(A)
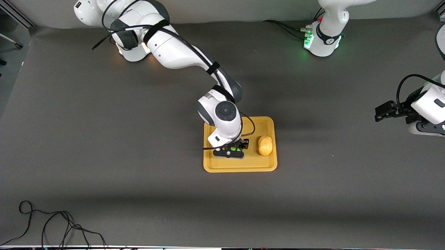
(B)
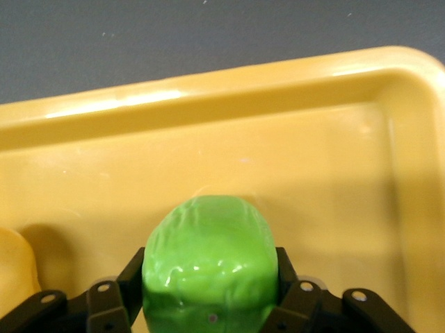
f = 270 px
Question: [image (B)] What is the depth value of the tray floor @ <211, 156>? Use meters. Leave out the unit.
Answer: 0.182

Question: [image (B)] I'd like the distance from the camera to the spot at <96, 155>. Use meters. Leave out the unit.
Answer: 0.187

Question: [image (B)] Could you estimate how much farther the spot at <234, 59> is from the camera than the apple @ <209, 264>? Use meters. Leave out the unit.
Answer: 0.061

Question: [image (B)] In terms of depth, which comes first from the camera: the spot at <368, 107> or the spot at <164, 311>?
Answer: spot at <164, 311>

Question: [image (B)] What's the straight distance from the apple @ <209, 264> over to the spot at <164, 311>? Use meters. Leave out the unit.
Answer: 0.028

